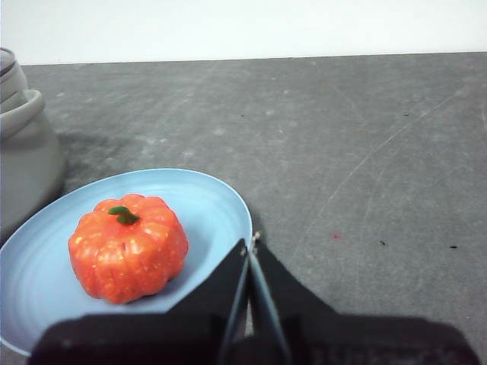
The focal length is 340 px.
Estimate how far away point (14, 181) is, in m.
0.28
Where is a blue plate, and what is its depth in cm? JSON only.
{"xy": [42, 293], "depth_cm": 26.3}
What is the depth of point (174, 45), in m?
0.76
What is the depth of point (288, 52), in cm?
72.7
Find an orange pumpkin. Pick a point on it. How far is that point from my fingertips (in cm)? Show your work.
Where the fingertips would meet: at (249, 247), depth ≈ 13.4 cm
Orange pumpkin: at (127, 245), depth ≈ 22.5 cm
Forward = object depth - fingertip depth = 22.5 - 13.4 = 9.1 cm
Right of the fingertips ≈ -8.0 cm
Down from the fingertips ≈ 1.6 cm
Distance = sqrt(forward^2 + right^2 + down^2) = sqrt(9.1^2 + (-8.0)^2 + 1.6^2) = 12.2 cm
